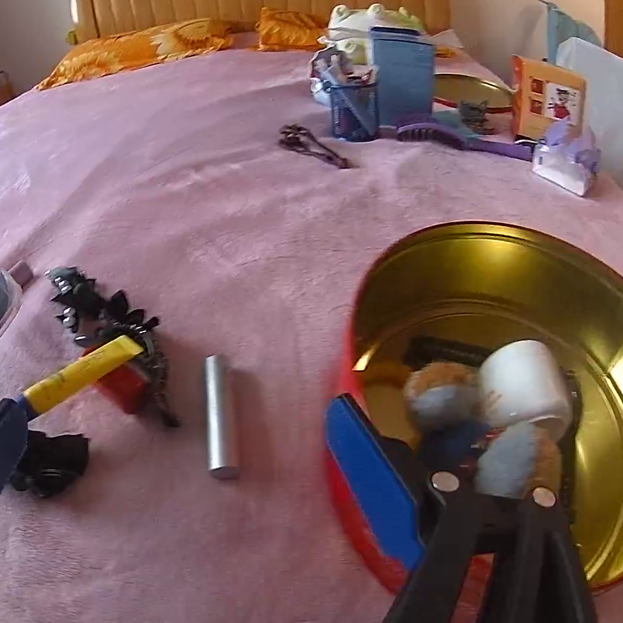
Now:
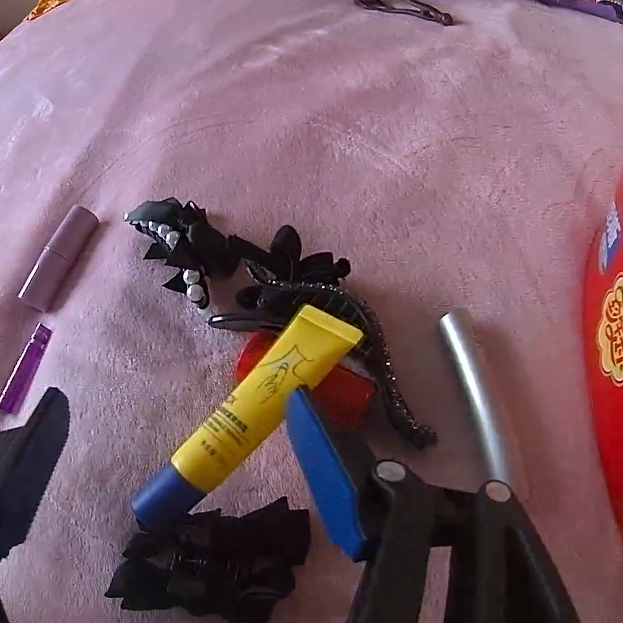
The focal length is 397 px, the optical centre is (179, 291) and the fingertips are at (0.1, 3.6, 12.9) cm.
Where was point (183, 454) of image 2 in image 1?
[31, 390]
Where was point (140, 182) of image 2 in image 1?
[66, 255]
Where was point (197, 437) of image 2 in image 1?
[40, 381]
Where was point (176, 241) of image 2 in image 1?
[66, 291]
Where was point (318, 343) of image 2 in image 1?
[115, 352]
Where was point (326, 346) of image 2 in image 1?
[118, 353]
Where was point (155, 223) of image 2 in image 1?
[60, 279]
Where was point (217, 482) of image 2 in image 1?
[44, 409]
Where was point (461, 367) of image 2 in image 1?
[208, 388]
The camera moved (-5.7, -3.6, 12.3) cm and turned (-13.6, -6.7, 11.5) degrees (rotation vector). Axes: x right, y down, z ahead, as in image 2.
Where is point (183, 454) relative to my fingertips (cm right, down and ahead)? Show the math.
In image 1: (31, 390)
Lens distortion: noticeable, but triangulation still works here
Corrected for the turn = (31, 390) rotated by (13.6, 6.7, -11.5) degrees = (98, 314)
Disparity in y = 314 - 454 = -140 px
Pixels from centre = 314 - 291 = 23 px
Depth = (focal length * move down - pixels from centre * move ahead) / disparity = (397 * (-3.6) - 23 * 12.3) / (-140) = (-1429.2 - 282.9) / (-140) = -1712.1 / (-140) = 12.2 cm
Right of the camera ≈ 0.1 cm
Down from the camera ≈ 5.3 cm
Offset = (right, down, depth) - fingertips = (0.1, 5.3, 12.2) - (0.1, 3.6, 12.9) = (0.0, 1.7, -0.7) cm
Between the fingers? maybe
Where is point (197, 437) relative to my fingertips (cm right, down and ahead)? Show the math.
In image 1: (40, 381)
Lens distortion: small
Corrected for the turn = (40, 381) rotated by (13.6, 6.7, -11.5) degrees = (104, 304)
Disparity in y = 304 - 437 = -133 px
Pixels from centre = 304 - 291 = 13 px
Depth = (focal length * move down - pixels from centre * move ahead) / disparity = (397 * (-3.6) - 13 * 12.3) / (-133) = (-1429.2 - 159.9) / (-133) = -1589.1 / (-133) = 11.9 cm
Right of the camera ≈ 0.6 cm
Down from the camera ≈ 4.6 cm
Offset = (right, down, depth) - fingertips = (0.6, 4.6, 11.9) - (0.1, 3.6, 12.9) = (0.5, 1.0, -1.0) cm
Between the fingers? yes
